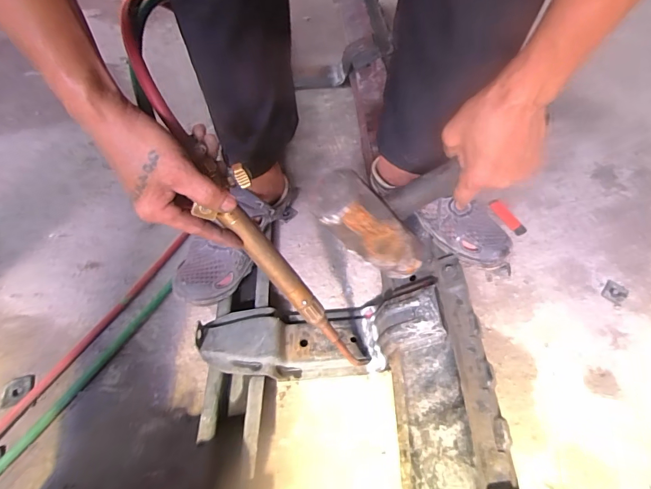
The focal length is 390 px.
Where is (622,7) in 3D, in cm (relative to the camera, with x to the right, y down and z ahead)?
(22.3, -17.8, 26.4)

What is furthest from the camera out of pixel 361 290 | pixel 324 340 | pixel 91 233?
pixel 91 233

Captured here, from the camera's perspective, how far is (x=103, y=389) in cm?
57.2

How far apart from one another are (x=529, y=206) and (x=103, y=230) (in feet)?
2.52

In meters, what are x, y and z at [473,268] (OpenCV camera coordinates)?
(0.248, 0.039, 0.642)

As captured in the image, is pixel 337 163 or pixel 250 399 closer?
pixel 250 399

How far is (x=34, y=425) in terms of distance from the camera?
21.51 inches

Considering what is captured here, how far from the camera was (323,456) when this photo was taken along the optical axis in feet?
1.71

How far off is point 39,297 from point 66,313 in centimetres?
5.4

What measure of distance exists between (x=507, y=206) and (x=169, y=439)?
0.64 m

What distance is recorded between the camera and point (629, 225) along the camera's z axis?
67.6 cm

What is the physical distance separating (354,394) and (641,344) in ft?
1.42

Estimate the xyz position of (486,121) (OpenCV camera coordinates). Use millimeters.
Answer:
(152, -116, 351)

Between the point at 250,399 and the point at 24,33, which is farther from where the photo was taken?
the point at 250,399

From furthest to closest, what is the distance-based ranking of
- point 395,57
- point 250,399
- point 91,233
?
1. point 91,233
2. point 250,399
3. point 395,57

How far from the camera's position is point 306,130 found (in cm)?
87.6

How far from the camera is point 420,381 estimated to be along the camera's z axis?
48.1 centimetres

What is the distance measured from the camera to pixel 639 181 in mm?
734

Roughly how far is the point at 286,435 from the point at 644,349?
0.53m

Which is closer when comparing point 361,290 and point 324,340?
point 324,340

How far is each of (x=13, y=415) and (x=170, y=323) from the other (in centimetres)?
19.9

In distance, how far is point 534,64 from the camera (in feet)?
1.02

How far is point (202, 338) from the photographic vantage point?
1.762 feet
